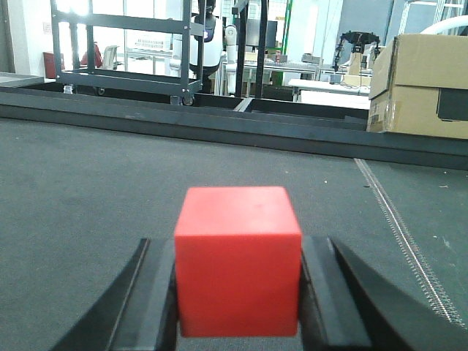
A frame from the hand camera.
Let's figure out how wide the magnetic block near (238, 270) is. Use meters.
0.033 meters.
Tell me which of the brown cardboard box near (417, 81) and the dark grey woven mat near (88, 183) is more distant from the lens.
The brown cardboard box.
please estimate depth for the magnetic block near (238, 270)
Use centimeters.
9.4 centimeters.
